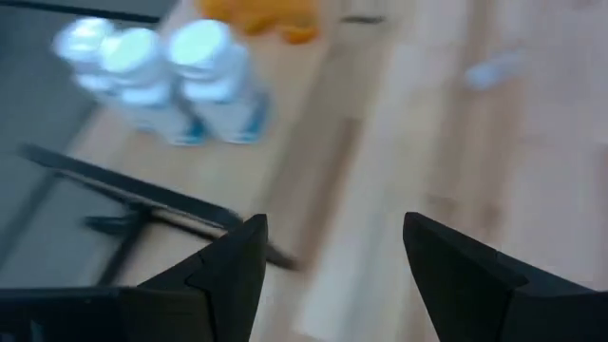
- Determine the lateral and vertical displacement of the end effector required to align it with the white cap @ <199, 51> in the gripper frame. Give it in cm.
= left 7.4; up 6.2
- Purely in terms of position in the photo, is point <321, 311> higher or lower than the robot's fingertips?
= lower
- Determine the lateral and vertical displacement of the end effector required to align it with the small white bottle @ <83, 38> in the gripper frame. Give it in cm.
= left 16.3; up 7.2
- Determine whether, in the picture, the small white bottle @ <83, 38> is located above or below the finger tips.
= above
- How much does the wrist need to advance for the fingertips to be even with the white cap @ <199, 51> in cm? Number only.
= 9.9
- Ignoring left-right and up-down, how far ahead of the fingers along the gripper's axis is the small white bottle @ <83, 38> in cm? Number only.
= 12.9
